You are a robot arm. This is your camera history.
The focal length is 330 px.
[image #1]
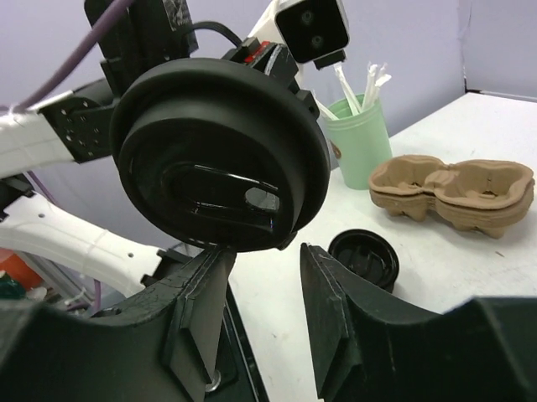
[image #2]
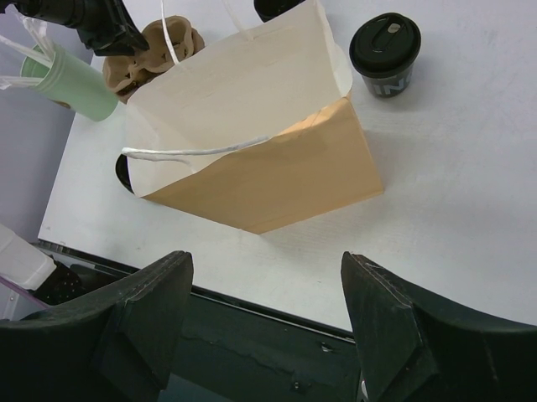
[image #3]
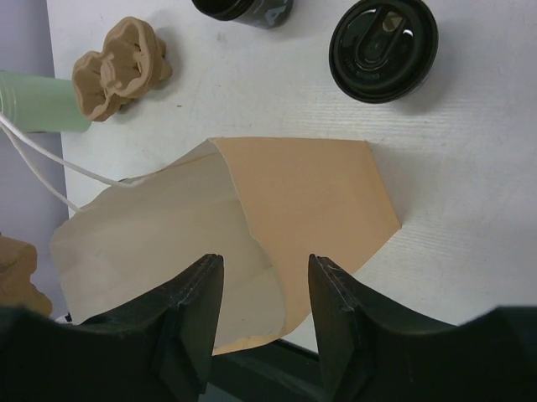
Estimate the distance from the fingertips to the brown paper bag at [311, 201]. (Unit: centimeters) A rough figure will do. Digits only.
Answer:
8
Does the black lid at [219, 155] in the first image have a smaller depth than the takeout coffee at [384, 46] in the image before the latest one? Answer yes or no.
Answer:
yes
